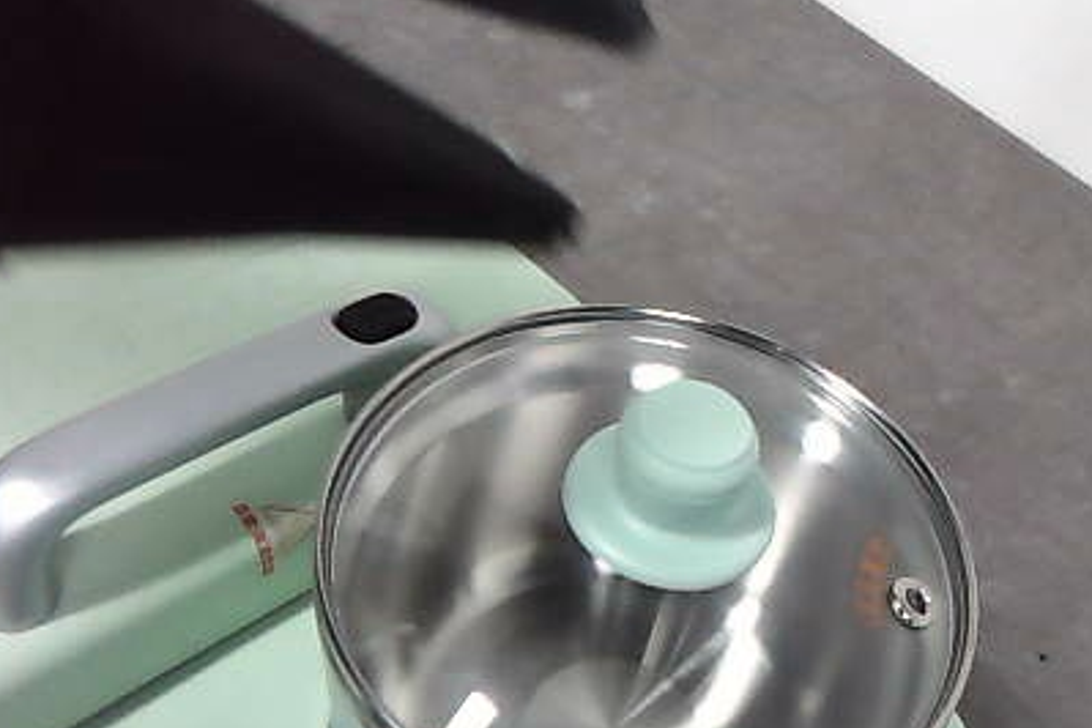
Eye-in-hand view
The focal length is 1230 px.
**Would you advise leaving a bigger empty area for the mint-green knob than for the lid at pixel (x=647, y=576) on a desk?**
No

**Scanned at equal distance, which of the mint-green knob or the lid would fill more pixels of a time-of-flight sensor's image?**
The lid

